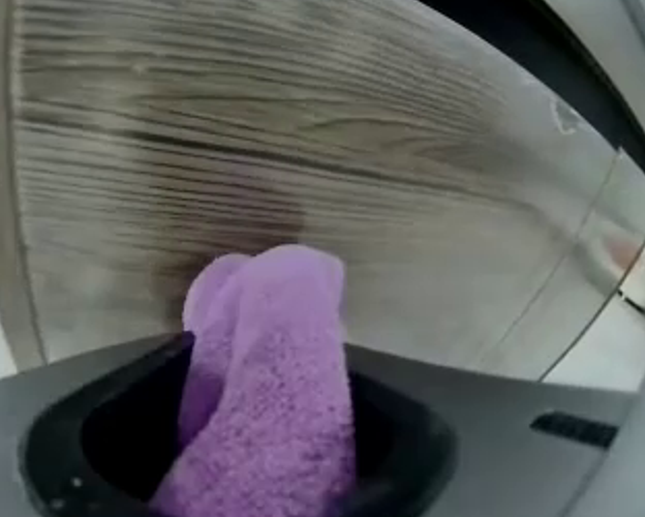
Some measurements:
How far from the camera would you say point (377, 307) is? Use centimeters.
17.4

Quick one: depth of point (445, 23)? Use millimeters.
107

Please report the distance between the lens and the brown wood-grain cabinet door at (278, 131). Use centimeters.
10.3

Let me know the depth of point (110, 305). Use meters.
0.116

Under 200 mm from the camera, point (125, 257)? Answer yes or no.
yes

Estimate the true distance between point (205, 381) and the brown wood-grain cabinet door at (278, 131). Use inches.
3.4

